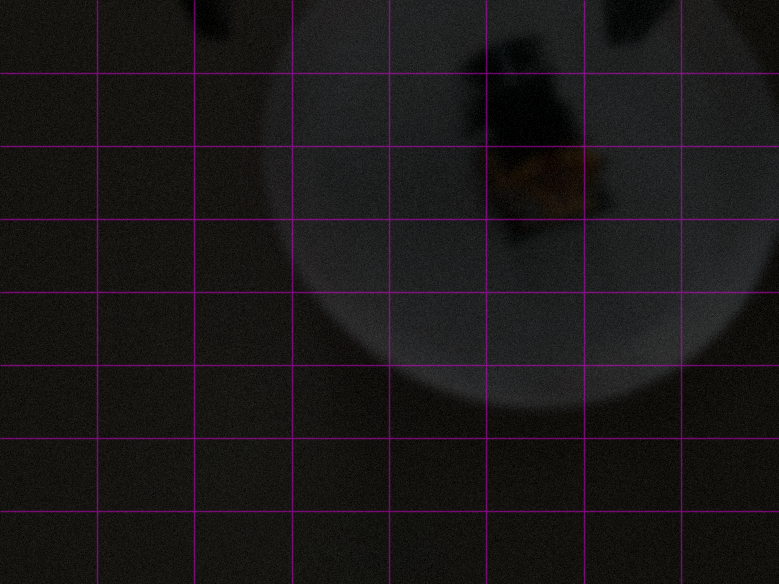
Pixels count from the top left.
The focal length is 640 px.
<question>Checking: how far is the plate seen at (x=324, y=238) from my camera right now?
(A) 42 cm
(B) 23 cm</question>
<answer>B</answer>
